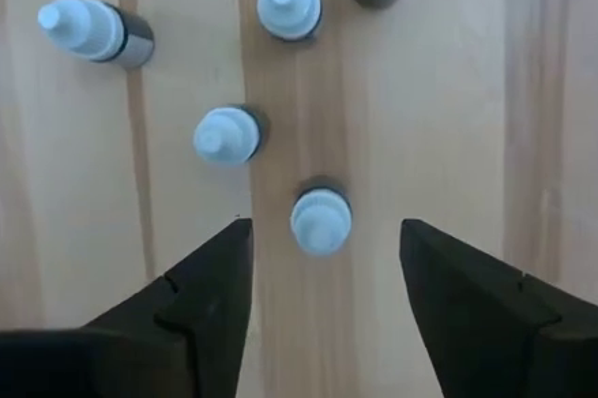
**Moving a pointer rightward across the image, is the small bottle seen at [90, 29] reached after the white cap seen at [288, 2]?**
no

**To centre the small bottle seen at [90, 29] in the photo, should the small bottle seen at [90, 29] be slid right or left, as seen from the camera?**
right

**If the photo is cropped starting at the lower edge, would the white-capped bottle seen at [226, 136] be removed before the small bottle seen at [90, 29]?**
yes

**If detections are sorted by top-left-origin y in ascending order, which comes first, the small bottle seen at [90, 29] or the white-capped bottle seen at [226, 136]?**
the small bottle

